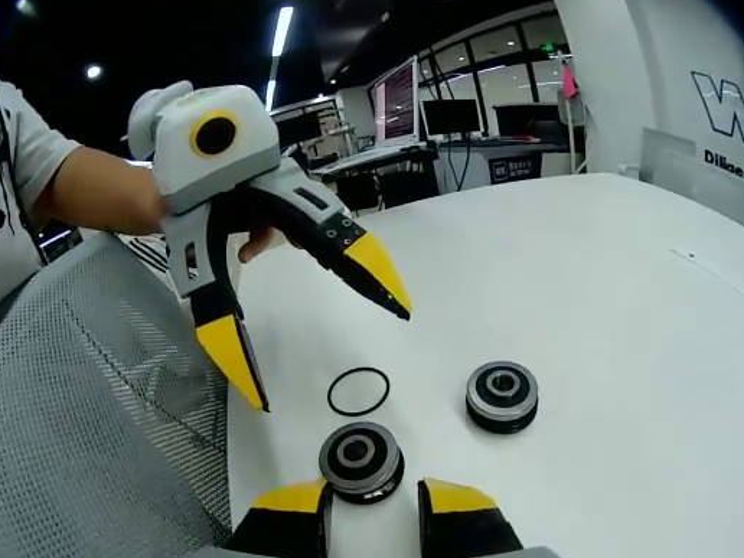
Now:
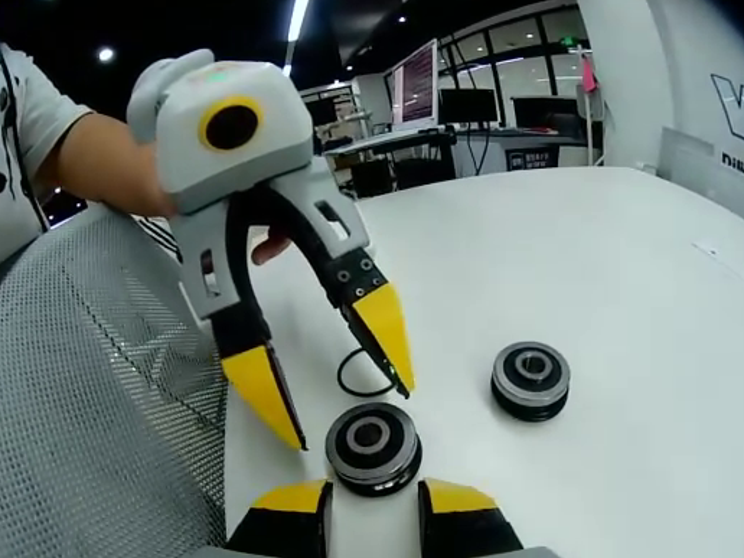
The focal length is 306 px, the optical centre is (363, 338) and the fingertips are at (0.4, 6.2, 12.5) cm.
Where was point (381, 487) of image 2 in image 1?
[369, 495]
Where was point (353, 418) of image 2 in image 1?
[343, 436]
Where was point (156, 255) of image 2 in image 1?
[151, 284]
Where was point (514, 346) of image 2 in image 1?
[485, 367]
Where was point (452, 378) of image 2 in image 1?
[429, 396]
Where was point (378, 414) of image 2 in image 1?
[364, 432]
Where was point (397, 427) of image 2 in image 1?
[381, 443]
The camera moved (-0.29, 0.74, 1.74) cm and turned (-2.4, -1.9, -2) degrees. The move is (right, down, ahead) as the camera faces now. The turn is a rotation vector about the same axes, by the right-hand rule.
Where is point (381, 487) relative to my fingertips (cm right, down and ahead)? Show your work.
Same point in image 1: (369, 495)
Lens distortion: too large to triangulate
Depth by eye: about 11.8 cm
Right of the camera: about 0.7 cm
Down from the camera: about 6.3 cm
Offset = (right, down, depth) - fingertips = (0.7, 6.3, 11.8) - (0.4, 6.2, 12.5) = (0.3, 0.1, -0.7) cm
Is that point where the fingertips would close? yes
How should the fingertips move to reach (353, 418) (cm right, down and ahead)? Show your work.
Same point in image 1: (343, 436)
Lens distortion: small
Without the rotation = (343, 436) rotated by (2.4, 1.9, 2) degrees = (350, 421)
Parallax in x = 350 - 353 = -3 px, too small to triangulate
Depth by eye: about 14.0 cm
Right of the camera: about -0.4 cm
Down from the camera: about 3.8 cm
Offset = (right, down, depth) - fingertips = (-0.4, 3.8, 14.0) - (0.4, 6.2, 12.5) = (-0.8, -2.4, 1.5) cm
Is that point where the fingertips would close? no
